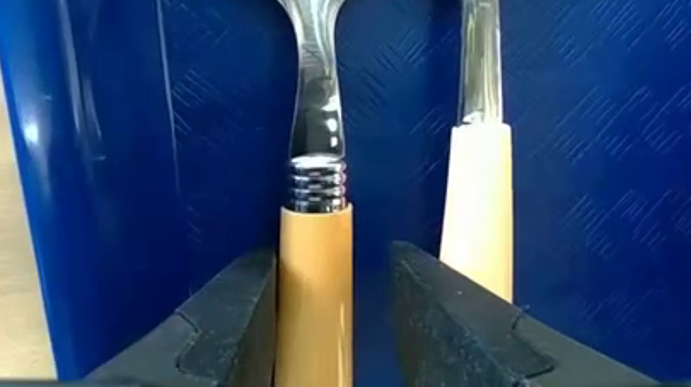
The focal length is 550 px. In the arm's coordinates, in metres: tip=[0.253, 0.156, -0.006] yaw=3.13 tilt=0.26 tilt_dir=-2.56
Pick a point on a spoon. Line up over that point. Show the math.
Spoon: pixel (318, 154)
Where the gripper would land: (338, 269)
Offset right in the picture ~ -0.007 m
Offset up in the picture ~ 0.025 m
Picture right, in the arm's axes = (cos(yaw), sin(yaw)) = (cos(3.13), sin(3.13)) = (-1.000, 0.012)
Picture up, in the arm's axes = (-sin(yaw), cos(yaw)) = (-0.012, -1.000)
Move = offset right * picture right + offset up * picture up = -0.007 * (-1.000, 0.012) + 0.025 * (-0.012, -1.000) = (0.007, -0.025) m
Target = tip + move = (0.253, 0.156) + (0.007, -0.025) = (0.260, 0.131) m
Distance to move = sqrt(0.007**2 + (-0.025)**2) = 0.026 m
Already lined up (within 0.02 m)? 0.026 >= 0.02, so no
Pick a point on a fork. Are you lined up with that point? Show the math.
Fork: pixel (473, 118)
Where the gripper would land: (338, 269)
Offset right in the picture ~ 0.021 m
Offset up in the picture ~ 0.030 m
Picture right, in the arm's axes = (cos(yaw), sin(yaw)) = (cos(3.13), sin(3.13)) = (-1.000, 0.012)
Picture up, in the arm's axes = (-sin(yaw), cos(yaw)) = (-0.012, -1.000)
Move = offset right * picture right + offset up * picture up = 0.021 * (-1.000, 0.012) + 0.030 * (-0.012, -1.000) = (-0.021, -0.030) m
Target = tip + move = (0.253, 0.156) + (-0.021, -0.030) = (0.232, 0.126) m
Distance to move = sqrt((-0.021)**2 + (-0.030)**2) = 0.037 m
Lined up (within 0.02 m)? 0.037 >= 0.02, so no
